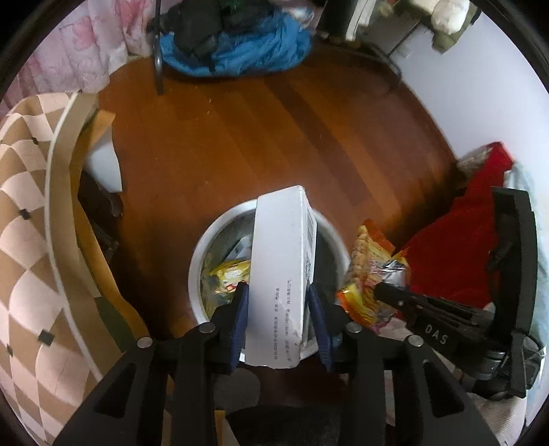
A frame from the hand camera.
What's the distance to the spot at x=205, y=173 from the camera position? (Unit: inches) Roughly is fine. Depth: 22 in.
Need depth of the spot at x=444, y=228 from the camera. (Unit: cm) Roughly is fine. The spot at x=444, y=228 sits about 51 cm away.
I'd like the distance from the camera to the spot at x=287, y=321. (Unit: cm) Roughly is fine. About 10 cm from the camera.
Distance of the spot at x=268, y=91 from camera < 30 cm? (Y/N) N
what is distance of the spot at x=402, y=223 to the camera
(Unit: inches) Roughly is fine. Depth: 30 in.
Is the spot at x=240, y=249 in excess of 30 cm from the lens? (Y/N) Y
